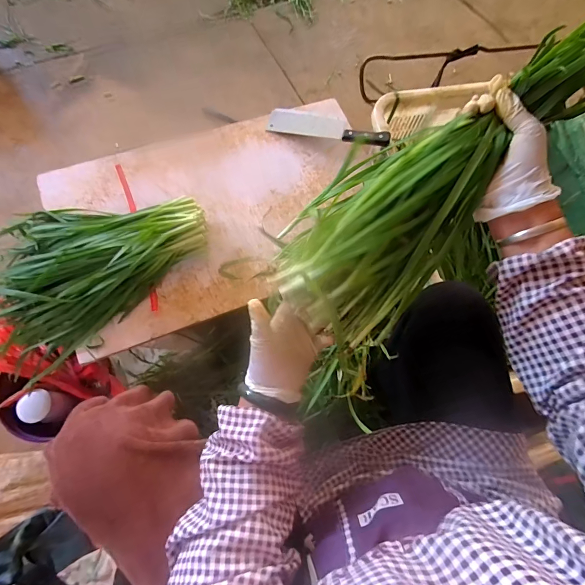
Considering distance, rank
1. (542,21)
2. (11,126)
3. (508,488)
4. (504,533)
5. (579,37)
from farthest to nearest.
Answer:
(542,21), (11,126), (508,488), (579,37), (504,533)

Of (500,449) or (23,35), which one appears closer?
(500,449)

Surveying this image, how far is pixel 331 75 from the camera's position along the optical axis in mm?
1277

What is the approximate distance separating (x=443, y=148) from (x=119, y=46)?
1.406m

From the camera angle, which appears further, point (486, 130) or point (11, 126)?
point (11, 126)

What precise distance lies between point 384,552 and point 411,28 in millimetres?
1791

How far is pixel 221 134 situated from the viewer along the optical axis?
2.533 ft

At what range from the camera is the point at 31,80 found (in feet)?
3.926

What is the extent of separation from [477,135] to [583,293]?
0.614 feet

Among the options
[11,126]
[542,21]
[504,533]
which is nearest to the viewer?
[504,533]

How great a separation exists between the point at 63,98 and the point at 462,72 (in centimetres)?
141.4

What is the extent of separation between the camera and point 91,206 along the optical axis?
27.46 inches

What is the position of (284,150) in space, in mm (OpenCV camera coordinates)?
(-17, -314, 770)

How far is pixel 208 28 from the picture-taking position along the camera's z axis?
1272 mm

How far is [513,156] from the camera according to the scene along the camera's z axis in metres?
0.359

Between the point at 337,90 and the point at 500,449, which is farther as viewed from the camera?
the point at 337,90

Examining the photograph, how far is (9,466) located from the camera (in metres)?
0.803

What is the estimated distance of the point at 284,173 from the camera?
0.752 metres

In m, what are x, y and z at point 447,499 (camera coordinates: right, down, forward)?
(0.167, 0.222, 0.374)

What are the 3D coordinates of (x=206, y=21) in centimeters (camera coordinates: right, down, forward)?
(-31.5, -99.2, 127.3)

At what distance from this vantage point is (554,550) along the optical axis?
0.805ft

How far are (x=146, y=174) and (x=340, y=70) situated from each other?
933 mm

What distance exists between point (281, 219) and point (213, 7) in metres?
1.133
